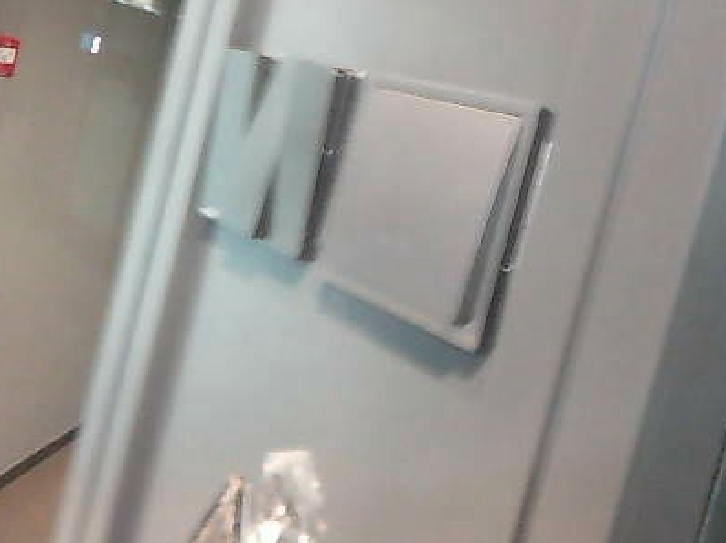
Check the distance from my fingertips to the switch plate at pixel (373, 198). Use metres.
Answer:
about 0.225m
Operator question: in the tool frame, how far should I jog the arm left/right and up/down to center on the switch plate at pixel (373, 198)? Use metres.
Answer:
0.019m right / 0.095m down
